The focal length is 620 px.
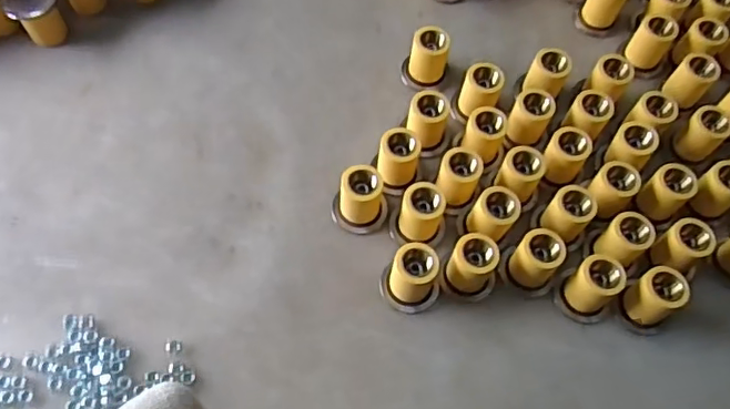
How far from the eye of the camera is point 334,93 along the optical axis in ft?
1.249

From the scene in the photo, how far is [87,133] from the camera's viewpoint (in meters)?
0.365

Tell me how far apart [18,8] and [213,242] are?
0.614 feet

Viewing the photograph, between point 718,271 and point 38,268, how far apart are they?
1.202 ft

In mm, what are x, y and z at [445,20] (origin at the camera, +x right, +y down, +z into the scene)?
(54, -124, 417)

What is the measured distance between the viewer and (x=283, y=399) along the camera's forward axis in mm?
298

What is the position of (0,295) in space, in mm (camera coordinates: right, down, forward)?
(-186, 46, 318)

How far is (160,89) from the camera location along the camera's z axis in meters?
0.383

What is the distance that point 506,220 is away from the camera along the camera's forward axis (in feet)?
1.061

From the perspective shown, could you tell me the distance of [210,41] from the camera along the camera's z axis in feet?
1.313

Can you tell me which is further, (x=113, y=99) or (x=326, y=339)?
(x=113, y=99)

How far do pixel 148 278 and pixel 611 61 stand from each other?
0.289 meters

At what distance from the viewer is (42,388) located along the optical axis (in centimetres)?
29.4

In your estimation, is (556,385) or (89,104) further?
(89,104)

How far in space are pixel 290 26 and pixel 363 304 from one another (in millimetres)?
194

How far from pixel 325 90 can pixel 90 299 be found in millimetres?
178

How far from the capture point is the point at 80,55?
0.392 meters

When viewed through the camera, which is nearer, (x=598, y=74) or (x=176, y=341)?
(x=176, y=341)

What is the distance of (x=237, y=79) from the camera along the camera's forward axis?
38.6cm

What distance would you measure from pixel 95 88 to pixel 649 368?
35.2 centimetres

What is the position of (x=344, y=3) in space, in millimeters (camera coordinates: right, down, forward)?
(-14, -134, 414)
